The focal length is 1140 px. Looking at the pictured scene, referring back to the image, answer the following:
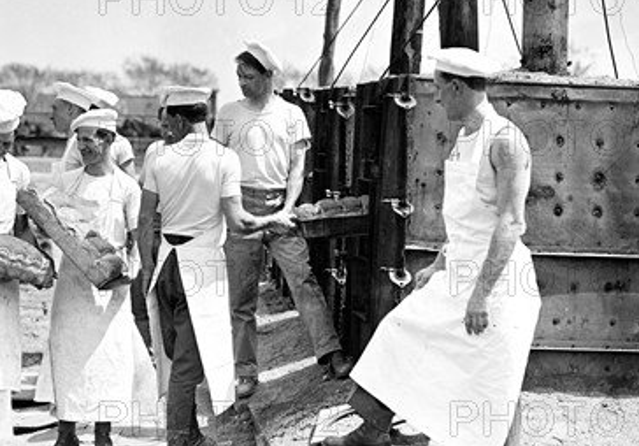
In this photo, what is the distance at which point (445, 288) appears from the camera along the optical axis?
4.97 m

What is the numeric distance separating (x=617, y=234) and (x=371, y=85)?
1692 mm

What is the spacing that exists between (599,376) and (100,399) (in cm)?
284

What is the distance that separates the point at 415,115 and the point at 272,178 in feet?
4.40

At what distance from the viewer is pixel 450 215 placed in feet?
16.5

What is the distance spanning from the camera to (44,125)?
3323cm

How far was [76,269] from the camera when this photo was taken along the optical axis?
6475mm

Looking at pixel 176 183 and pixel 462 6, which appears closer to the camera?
pixel 176 183

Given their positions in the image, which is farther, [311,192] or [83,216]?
[311,192]

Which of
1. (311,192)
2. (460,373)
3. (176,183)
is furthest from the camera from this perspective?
(311,192)

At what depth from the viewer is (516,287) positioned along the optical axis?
487 cm

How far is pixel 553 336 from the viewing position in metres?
6.52

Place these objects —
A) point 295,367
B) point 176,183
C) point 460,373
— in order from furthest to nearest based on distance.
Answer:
point 295,367 → point 176,183 → point 460,373

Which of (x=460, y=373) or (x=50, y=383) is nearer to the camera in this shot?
(x=460, y=373)

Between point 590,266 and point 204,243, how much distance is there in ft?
7.21

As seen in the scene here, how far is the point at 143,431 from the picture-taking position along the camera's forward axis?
7435mm

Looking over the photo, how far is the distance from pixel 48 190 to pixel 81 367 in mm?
1051

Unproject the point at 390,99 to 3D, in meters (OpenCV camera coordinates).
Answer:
(0.40, -0.70, 6.41)

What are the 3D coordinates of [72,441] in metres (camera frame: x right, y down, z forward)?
(-1.45, 1.28, 6.65)

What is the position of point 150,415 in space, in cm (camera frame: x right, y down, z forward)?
(-113, 128, 754)

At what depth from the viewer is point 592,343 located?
258 inches

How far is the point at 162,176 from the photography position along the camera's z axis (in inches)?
248

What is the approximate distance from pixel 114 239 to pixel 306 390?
151cm
